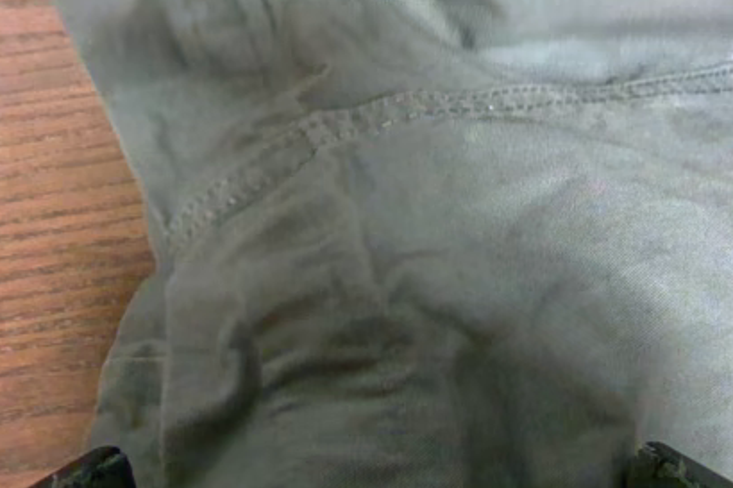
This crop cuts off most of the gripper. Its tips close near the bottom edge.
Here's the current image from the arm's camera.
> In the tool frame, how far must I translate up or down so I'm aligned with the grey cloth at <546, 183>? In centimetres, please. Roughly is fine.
Shift 3 centimetres up.
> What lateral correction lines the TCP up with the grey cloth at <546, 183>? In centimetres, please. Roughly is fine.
I'd say 4 centimetres to the right.
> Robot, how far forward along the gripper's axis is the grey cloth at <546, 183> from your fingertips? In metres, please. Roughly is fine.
Around 0.05 metres forward.
